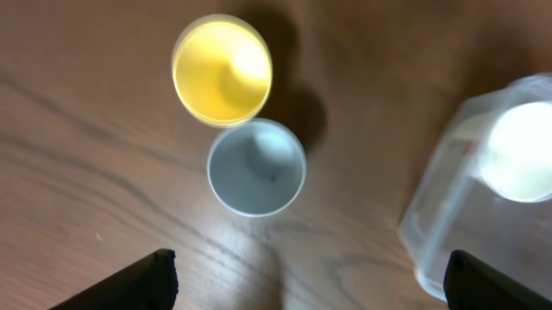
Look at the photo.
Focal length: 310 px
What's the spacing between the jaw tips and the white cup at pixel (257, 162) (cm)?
23.9 cm.
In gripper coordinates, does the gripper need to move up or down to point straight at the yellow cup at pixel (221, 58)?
Up.
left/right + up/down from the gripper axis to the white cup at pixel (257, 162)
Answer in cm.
5.3 cm to the left and 7.6 cm down.
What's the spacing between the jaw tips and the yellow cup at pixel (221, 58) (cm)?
25.0 cm.
